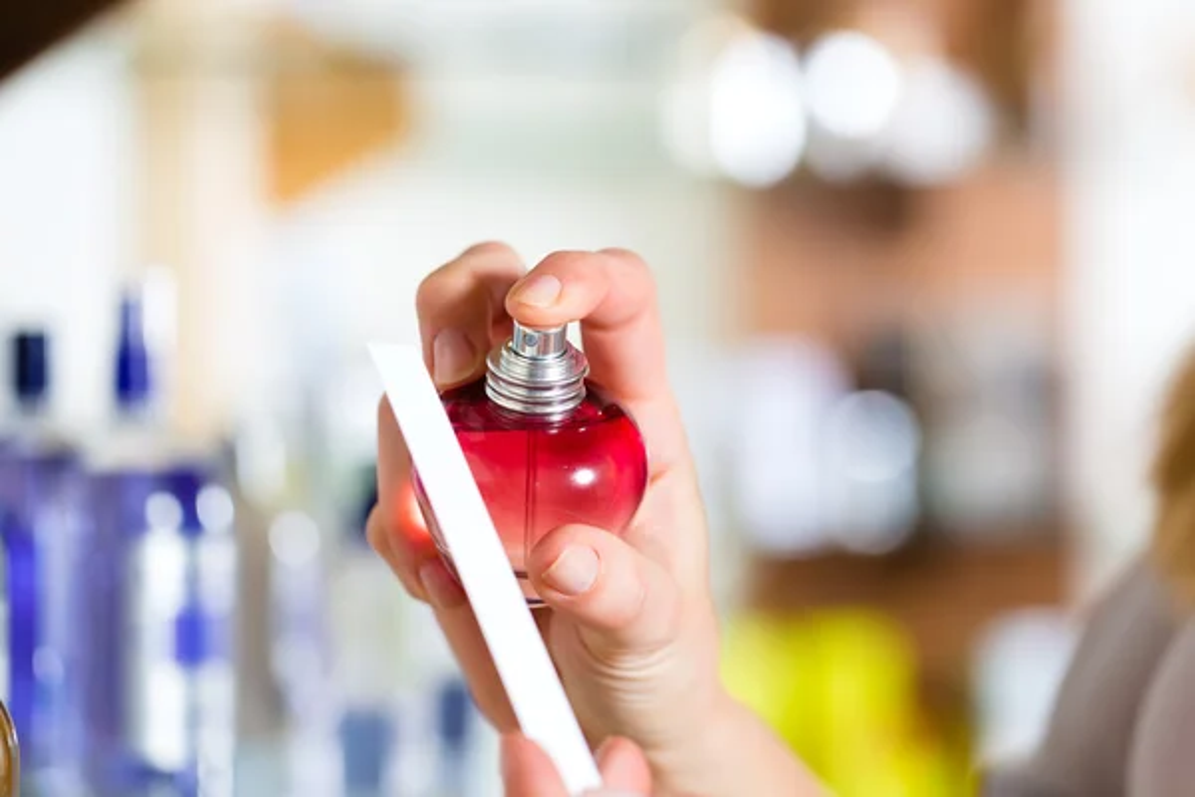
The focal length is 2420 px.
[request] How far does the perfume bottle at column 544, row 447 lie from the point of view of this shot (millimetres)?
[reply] 729 millimetres, roughly.
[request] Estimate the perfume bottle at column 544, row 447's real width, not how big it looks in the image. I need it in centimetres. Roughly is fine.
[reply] Close to 7 centimetres.
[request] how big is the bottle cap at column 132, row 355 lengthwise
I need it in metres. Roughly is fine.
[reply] My estimate is 0.04 metres.
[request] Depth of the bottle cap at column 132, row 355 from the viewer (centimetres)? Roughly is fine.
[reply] About 95 centimetres.
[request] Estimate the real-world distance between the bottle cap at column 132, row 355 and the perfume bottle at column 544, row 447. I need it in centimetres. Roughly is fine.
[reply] Roughly 28 centimetres.
